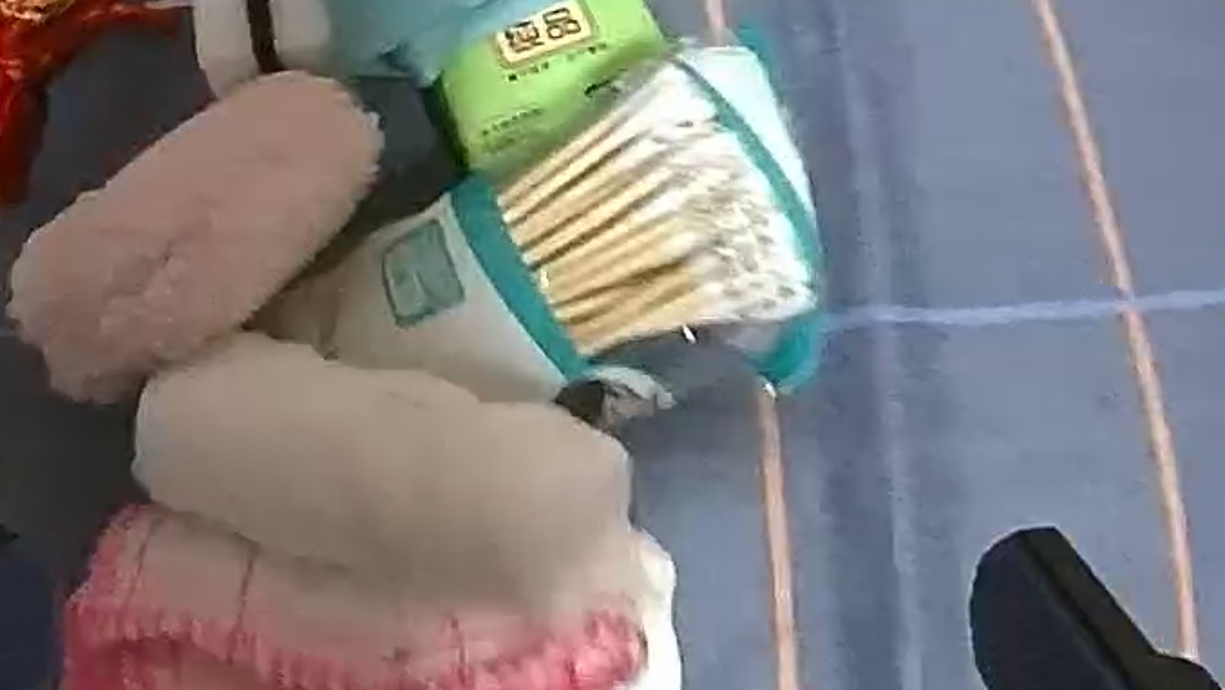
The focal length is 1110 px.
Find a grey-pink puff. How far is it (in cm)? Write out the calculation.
Location: (192, 238)
Endpoints: (40, 355), (368, 111)
Span in the image = sqrt((368 - 40)**2 + (355 - 111)**2) = 409 px
Physical span ~ 7.4 cm
Depth = focal length * physical span / span in the image = 1110 * 7.4 / 409 = 20.1 cm
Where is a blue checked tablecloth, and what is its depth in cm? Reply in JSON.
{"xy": [1133, 147], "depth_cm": 24.2}
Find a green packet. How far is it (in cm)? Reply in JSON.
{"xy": [543, 57], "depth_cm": 23.0}
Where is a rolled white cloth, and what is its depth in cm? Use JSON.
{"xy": [391, 455], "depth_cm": 15.7}
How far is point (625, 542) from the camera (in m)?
0.159
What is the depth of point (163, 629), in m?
0.164
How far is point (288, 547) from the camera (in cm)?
16.9
